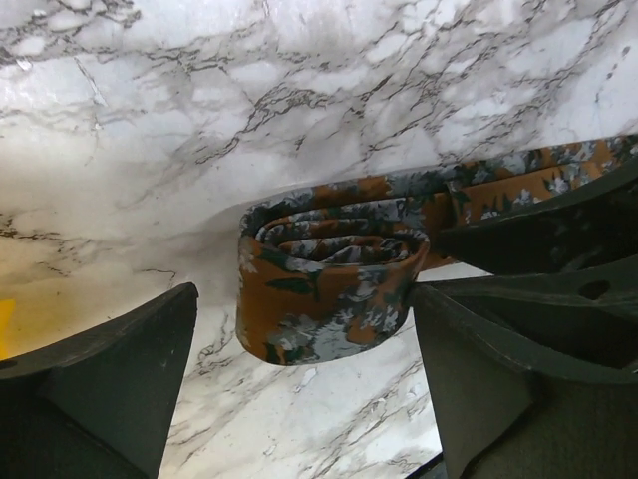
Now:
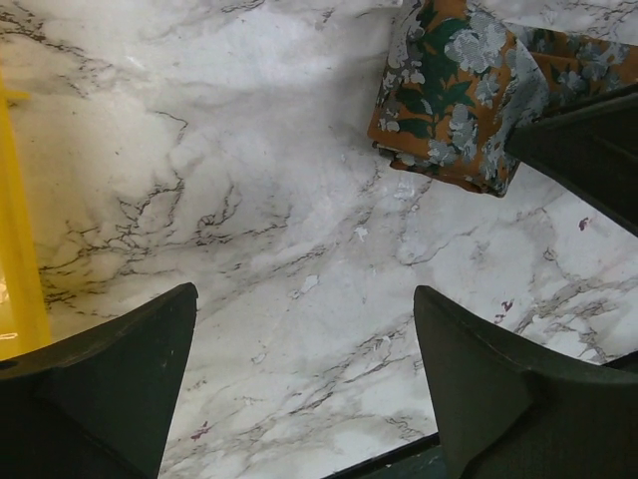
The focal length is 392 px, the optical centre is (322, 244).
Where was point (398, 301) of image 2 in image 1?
[389, 367]
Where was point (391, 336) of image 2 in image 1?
[385, 397]
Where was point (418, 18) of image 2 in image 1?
moved
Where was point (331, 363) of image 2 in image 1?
[335, 434]
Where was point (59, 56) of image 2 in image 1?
[35, 245]
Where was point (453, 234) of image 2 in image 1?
hidden
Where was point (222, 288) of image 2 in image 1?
[229, 404]
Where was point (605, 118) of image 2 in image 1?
moved
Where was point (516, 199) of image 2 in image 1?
hidden
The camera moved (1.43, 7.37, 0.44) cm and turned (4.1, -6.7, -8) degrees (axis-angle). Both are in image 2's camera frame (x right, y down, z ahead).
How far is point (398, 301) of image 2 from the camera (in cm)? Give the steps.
Match in image 1: (389, 367)
Lens distortion: small
Without the rotation = (389, 367) rotated by (-4.1, 6.7, 8) degrees = (419, 414)
Shift in y = 414 − 301 = 113 px
Pixels from centre = 414 − 244 = 170 px
Depth = (focal length × move down − pixels from centre × move ahead) / shift = (392 × 7.37 − 170 × 0.44) / 113 = (2889.04 − 74.8) / 113 = 2814.24 / 113 = 24.9 cm
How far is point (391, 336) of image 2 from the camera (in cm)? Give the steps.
Match in image 1: (385, 397)
Lens distortion: small
Without the rotation = (385, 397) rotated by (-4.1, 6.7, 8) degrees = (410, 445)
Shift in y = 445 − 336 = 109 px
Pixels from centre = 445 − 244 = 201 px
Depth = (focal length × move down − pixels from centre × move ahead) / shift = (392 × 7.37 − 201 × 0.44) / 109 = (2889.04 − 88.44) / 109 = 2800.6 / 109 = 25.7 cm
